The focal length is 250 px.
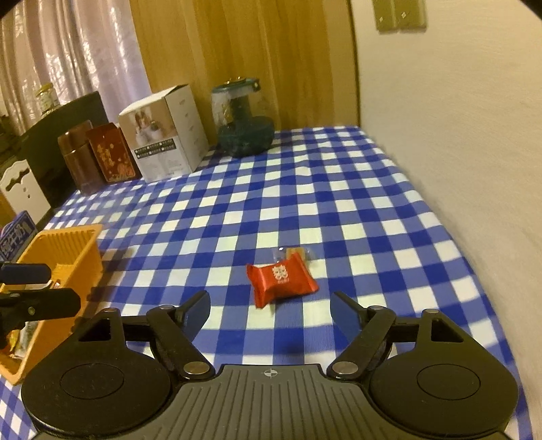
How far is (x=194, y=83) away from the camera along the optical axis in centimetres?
51.8

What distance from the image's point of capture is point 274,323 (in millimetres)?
235

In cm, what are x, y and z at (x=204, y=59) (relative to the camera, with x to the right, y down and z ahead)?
(-15.6, -41.5, 47.9)

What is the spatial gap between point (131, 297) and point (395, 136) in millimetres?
505

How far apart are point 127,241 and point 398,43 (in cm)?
56.2

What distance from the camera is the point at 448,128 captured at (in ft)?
0.79

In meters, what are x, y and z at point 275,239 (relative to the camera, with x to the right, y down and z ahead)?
(0.007, 0.006, 0.325)

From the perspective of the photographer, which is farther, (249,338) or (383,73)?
(383,73)

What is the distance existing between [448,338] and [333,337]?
0.16m

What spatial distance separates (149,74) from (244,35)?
253 mm

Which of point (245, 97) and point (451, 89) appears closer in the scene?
point (451, 89)

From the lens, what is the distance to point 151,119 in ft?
1.45

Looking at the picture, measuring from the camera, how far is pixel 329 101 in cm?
55.7

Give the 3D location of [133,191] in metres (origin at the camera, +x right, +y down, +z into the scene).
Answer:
(-0.318, -0.101, 0.527)

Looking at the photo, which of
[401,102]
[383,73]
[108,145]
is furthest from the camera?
[108,145]

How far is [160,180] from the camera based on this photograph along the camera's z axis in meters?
0.54

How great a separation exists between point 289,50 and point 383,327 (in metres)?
0.61

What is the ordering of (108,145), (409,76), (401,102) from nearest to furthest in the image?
(409,76), (401,102), (108,145)

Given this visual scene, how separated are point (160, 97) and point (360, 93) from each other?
18.32 inches

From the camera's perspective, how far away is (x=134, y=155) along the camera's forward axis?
0.50m

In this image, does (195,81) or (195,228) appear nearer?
(195,228)

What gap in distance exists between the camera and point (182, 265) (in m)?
0.32

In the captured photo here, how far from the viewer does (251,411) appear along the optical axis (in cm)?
4.4
